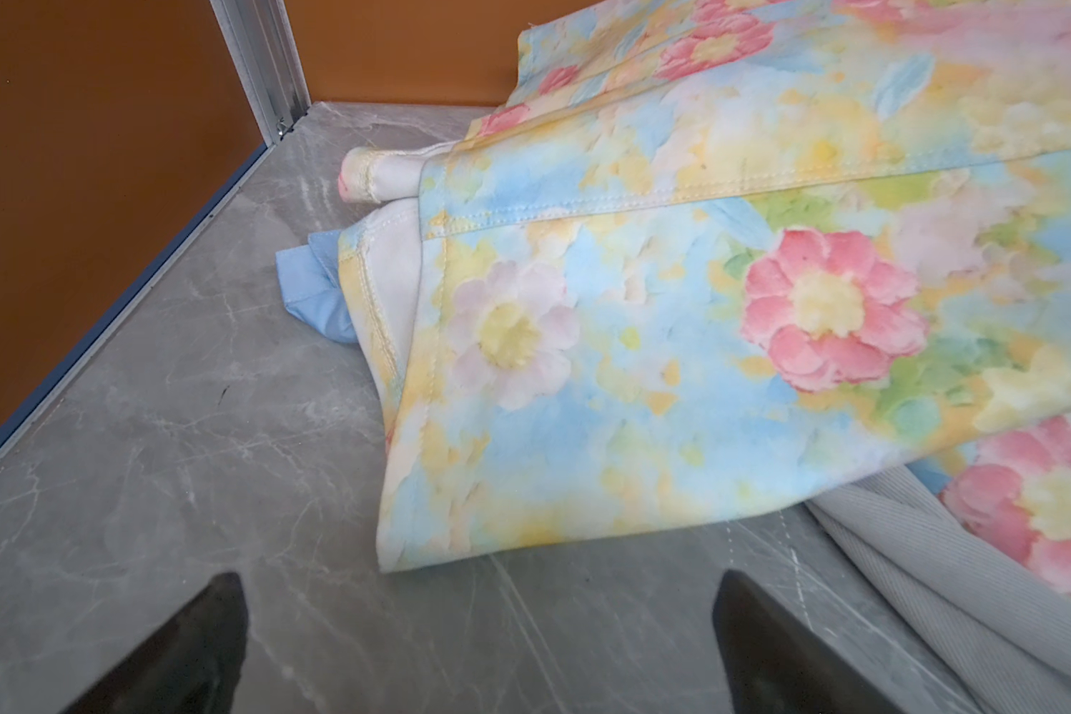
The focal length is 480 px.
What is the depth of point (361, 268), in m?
0.21
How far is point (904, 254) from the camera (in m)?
0.14
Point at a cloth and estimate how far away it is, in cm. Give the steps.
Position in the image: (1025, 680)
Opposite edges: (959, 675), (1035, 577)
Size in the image = √((1035 - 959)² + (675 - 577)²) = 124 px
True size ≈ 3.2 cm
Depth = focal length · true size / size in the image = 480 · 3.2 / 124 = 12.4 cm
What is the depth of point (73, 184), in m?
0.29
